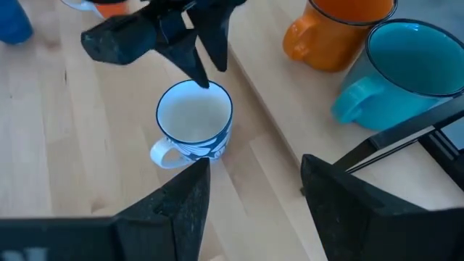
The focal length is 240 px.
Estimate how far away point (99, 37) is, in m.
0.161
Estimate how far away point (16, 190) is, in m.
0.323
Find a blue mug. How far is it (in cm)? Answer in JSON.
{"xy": [404, 77], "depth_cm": 31.0}
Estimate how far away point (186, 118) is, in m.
0.273
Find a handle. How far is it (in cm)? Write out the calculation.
Position in the image: (366, 88)
Edges: (336, 118), (373, 79)
Apparent size = sqrt((373 - 336)^2 + (118 - 79)^2) = 54 px
Real size ≈ 5.9 cm
Depth = focal length * real size / apparent size = 240 * 5.9 / 54 = 26.2 cm
